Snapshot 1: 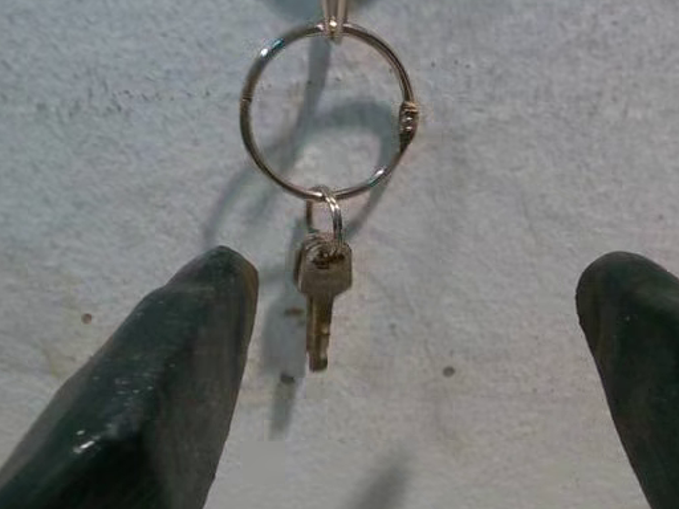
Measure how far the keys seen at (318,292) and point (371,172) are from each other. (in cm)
3.4
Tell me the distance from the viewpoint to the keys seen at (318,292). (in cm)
13.8
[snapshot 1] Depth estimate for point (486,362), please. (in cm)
16.4
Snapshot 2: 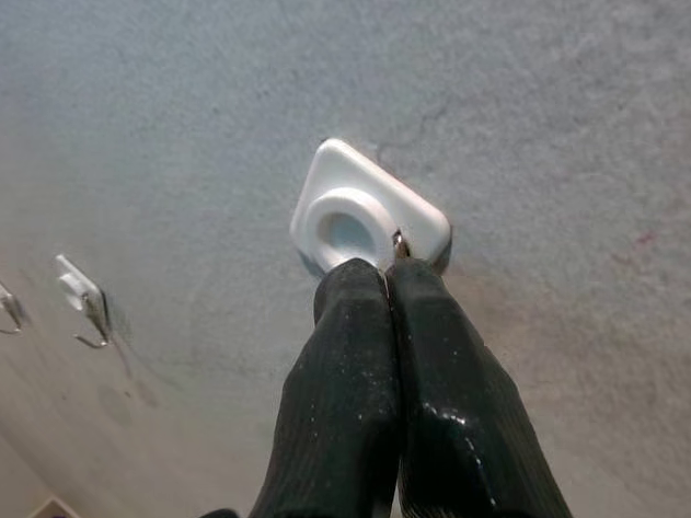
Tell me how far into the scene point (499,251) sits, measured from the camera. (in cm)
10.7
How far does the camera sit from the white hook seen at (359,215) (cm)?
11.7
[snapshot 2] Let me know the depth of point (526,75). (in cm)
8.6
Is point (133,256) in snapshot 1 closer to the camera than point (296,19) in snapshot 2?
no
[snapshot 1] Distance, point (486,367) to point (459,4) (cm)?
10.5
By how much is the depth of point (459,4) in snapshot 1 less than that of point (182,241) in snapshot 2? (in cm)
7.4
